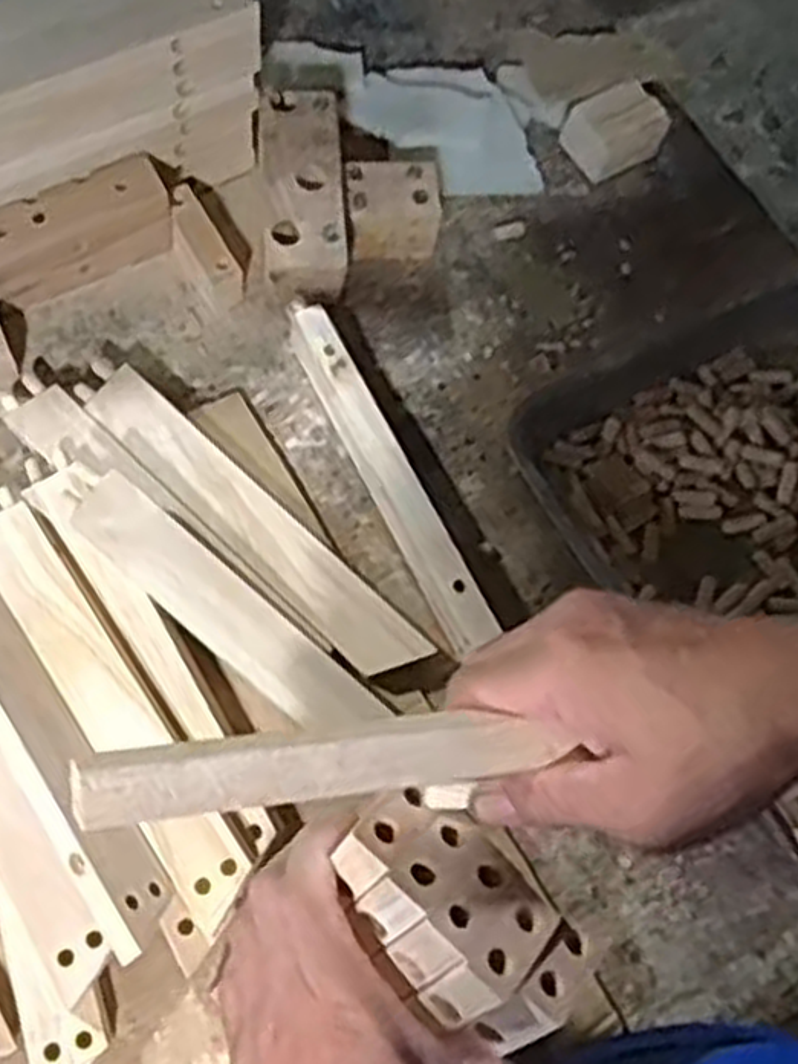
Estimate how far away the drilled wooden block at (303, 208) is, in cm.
80.8
